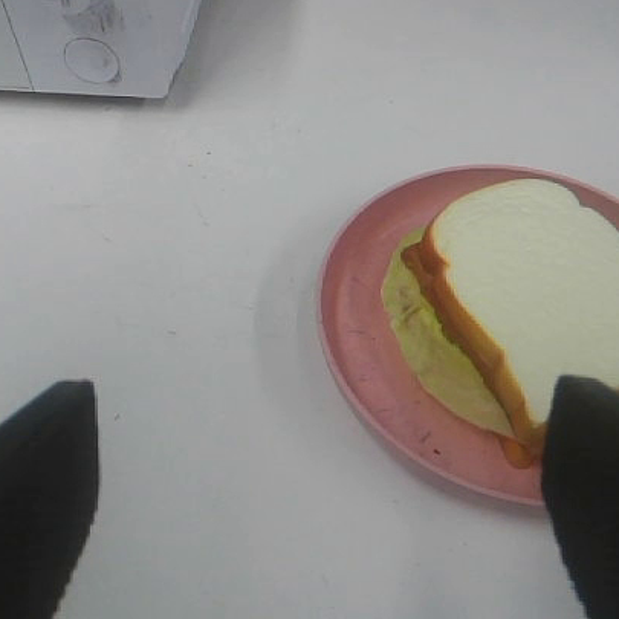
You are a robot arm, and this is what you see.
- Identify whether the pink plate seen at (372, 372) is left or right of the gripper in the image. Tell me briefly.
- Hmm, right.
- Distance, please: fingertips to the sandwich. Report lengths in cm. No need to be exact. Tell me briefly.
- I estimate 27 cm.
